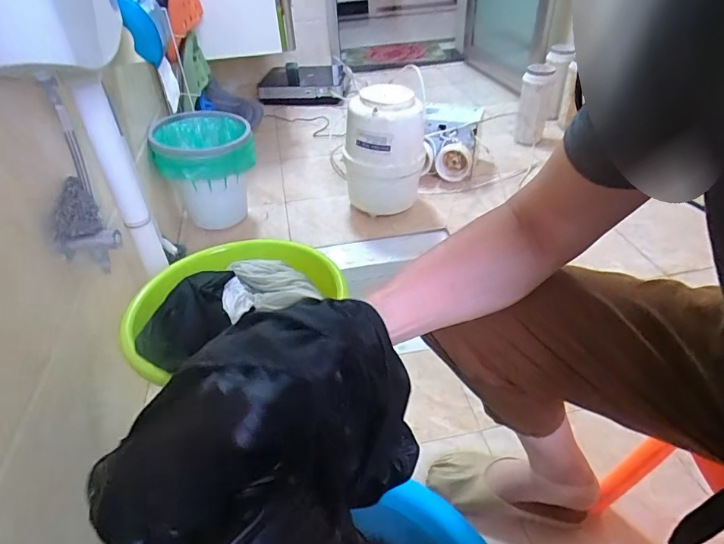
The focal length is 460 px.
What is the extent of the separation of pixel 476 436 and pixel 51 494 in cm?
63.8

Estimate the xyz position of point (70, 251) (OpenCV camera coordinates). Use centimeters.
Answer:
(-44.8, -3.1, 69.9)

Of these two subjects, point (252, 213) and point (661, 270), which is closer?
point (661, 270)

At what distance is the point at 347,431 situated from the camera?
0.337 metres

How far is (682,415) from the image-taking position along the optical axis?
0.431 meters

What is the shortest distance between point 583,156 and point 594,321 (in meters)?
0.181

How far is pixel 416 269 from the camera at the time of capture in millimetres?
394

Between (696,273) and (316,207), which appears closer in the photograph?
(696,273)

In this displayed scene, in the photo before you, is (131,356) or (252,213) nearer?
(131,356)

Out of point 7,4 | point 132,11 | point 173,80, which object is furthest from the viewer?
point 173,80

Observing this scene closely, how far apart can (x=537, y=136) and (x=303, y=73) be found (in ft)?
3.871

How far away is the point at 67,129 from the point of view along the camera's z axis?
63.6cm

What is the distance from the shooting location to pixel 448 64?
8.043 feet

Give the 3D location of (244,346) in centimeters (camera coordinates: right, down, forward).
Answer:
(-7.8, 5.0, 30.2)

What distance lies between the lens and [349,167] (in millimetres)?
1456

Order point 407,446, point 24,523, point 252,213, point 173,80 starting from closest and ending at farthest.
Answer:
point 407,446 → point 24,523 → point 173,80 → point 252,213

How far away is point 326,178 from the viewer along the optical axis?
158.6cm

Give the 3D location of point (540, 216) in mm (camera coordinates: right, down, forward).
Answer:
(155, -48, 395)

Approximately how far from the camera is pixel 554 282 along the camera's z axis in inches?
17.11

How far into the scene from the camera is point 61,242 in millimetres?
686

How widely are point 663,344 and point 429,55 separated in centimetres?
247.2

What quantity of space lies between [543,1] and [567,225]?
1785 mm

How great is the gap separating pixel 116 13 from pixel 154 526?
2.787ft
